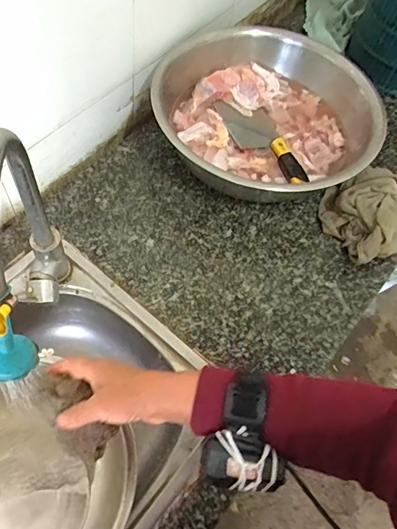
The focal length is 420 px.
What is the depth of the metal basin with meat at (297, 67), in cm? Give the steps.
Endpoints: (154, 113), (386, 115)
Real size ≈ 40.2 cm
Size in pixels = √((386 − 154)² + (115 − 113)²) = 232 px
Distance from the camera = focal length × real size ÷ size in pixels = 420 × 40.2 ÷ 232 = 72.8 cm
